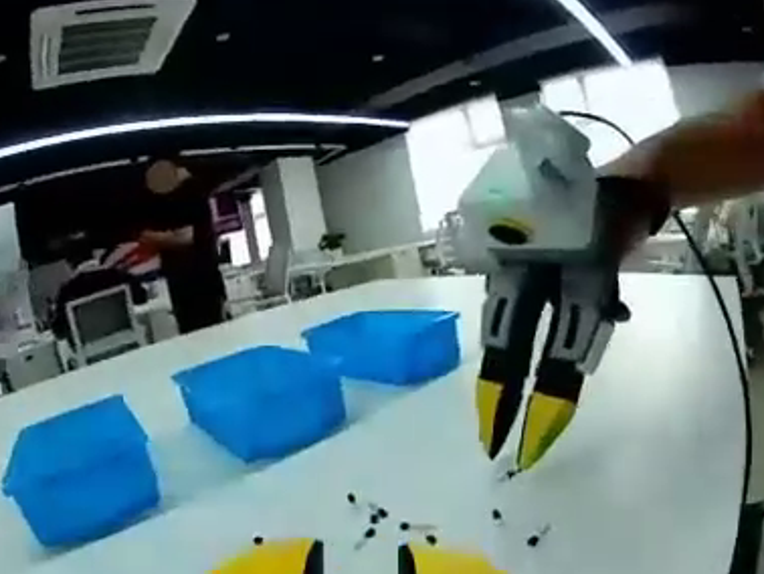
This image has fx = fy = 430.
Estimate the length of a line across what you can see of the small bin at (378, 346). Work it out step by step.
Actual size ≈ 17.6 cm
Opposite edges: (310, 347), (457, 347)
Size in the image = 457 − 310 = 147 px
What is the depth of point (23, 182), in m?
3.376
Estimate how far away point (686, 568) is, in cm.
12.9
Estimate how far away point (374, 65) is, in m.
3.422
